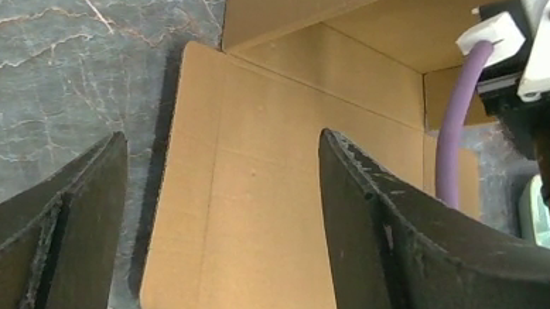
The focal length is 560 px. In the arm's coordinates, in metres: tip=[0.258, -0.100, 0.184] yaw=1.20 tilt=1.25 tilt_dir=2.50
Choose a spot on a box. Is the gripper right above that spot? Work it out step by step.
Box: pixel (256, 304)
Spot straight below the gripper: (6, 186)
Error right in the picture ≈ 0.170 m
Error up in the picture ≈ -0.068 m
Picture right, in the arm's axes = (cos(yaw), sin(yaw)) = (cos(1.20), sin(1.20)) = (0.362, 0.932)
Picture up, in the arm's axes = (-sin(yaw), cos(yaw)) = (-0.932, 0.362)
Move = error right × picture right + error up × picture up = 0.170 × (0.362, 0.932) + (-0.068) × (-0.932, 0.362) = (0.125, 0.134) m
Target = tip + move = (0.258, -0.100) + (0.125, 0.134) = (0.383, 0.034) m
Length of the move = √(0.125² + 0.134²) = 0.183 m
Lined up (within 0.02 m)? 0.183 ≥ 0.02, so no
